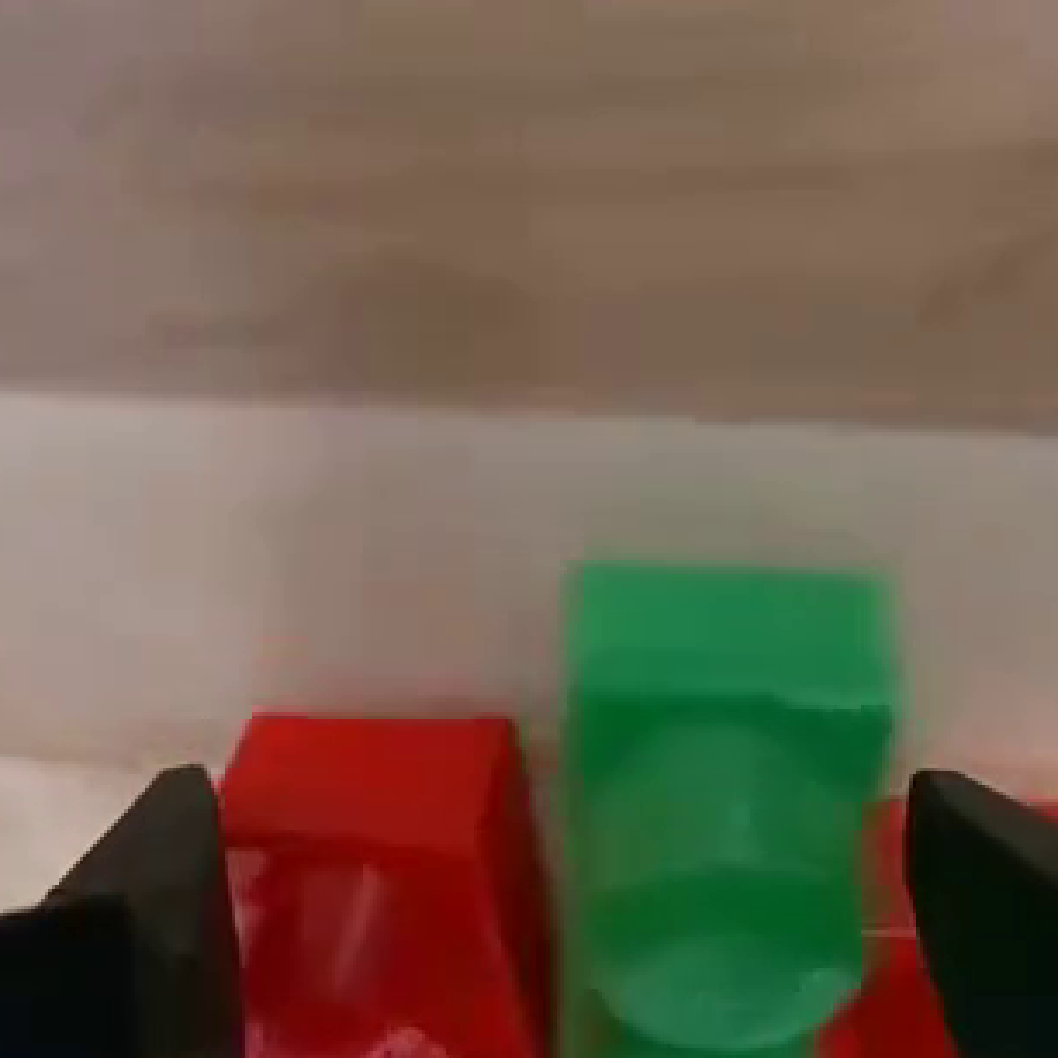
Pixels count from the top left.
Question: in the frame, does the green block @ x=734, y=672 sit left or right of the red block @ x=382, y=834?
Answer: Right

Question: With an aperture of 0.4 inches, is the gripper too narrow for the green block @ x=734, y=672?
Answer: Yep

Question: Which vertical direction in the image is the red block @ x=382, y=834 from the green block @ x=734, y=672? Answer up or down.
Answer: Down

